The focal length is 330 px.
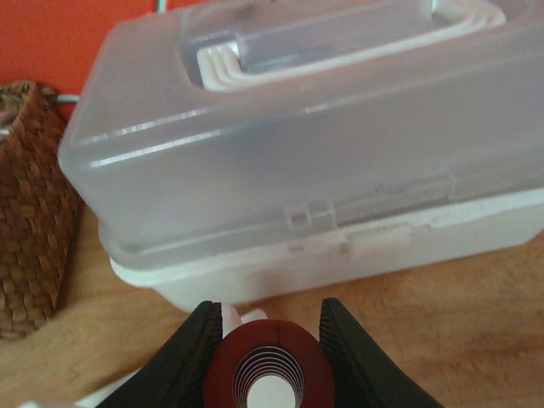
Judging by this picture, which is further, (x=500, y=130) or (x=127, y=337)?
(x=127, y=337)

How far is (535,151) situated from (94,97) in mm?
196

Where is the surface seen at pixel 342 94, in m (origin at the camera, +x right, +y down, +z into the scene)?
(0.026, -0.038, 0.118)

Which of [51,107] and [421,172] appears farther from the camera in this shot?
[51,107]

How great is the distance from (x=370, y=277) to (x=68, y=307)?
210mm

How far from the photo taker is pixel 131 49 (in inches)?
6.55

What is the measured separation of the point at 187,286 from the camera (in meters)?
0.171

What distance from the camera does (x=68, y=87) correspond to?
28.3cm

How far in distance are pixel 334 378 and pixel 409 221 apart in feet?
0.334

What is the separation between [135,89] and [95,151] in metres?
0.035

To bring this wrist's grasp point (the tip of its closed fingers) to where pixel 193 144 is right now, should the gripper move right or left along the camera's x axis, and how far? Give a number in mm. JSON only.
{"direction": "left", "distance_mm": 28}

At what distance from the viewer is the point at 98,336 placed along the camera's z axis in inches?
8.45

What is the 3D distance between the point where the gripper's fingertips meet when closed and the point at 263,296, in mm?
118

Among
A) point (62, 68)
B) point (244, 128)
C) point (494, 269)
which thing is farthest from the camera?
point (62, 68)

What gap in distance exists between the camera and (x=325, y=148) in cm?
12.9

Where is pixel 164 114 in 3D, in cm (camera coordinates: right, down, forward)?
(-3.9, -3.3, 12.2)

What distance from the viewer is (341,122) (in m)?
0.123

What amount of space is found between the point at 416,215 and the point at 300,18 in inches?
4.38

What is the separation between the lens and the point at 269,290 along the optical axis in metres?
0.203

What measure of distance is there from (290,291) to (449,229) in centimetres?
10.1

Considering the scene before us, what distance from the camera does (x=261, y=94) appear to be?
121 mm

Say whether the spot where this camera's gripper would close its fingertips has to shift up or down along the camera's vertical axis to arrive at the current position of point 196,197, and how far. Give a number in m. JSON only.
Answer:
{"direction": "up", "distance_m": 0.035}

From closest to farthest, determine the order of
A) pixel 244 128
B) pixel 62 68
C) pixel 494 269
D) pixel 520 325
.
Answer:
pixel 244 128 < pixel 520 325 < pixel 494 269 < pixel 62 68

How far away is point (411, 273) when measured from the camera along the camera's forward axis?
21.8cm

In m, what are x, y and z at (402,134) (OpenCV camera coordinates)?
(0.053, -0.027, 0.130)

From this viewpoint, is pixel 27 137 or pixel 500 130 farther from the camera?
pixel 27 137

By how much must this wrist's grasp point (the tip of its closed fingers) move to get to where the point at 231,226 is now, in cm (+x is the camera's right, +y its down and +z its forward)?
(-1.8, -2.2, 5.5)
